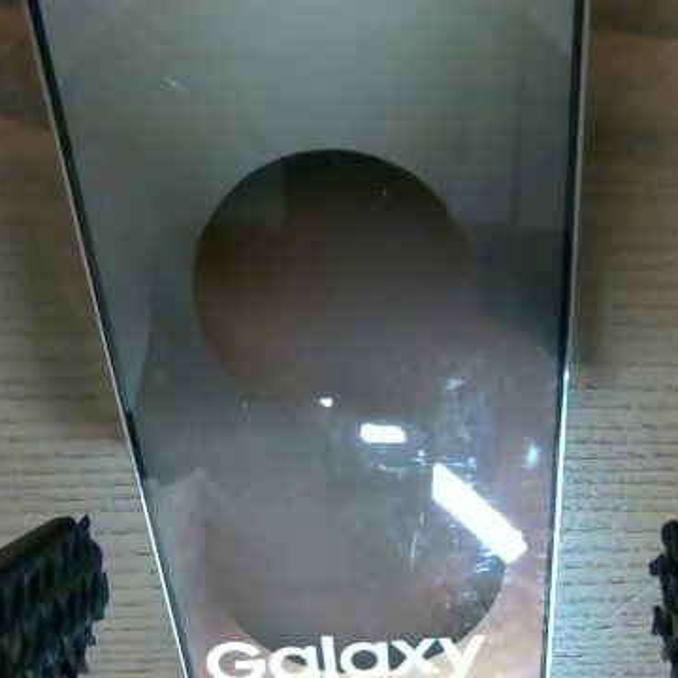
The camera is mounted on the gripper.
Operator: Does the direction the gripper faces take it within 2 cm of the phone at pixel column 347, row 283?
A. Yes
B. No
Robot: B
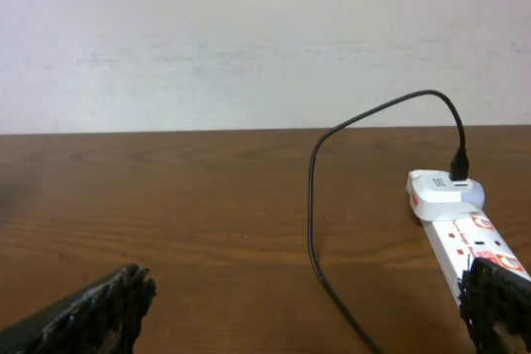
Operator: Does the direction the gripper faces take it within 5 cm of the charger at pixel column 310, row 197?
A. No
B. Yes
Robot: A
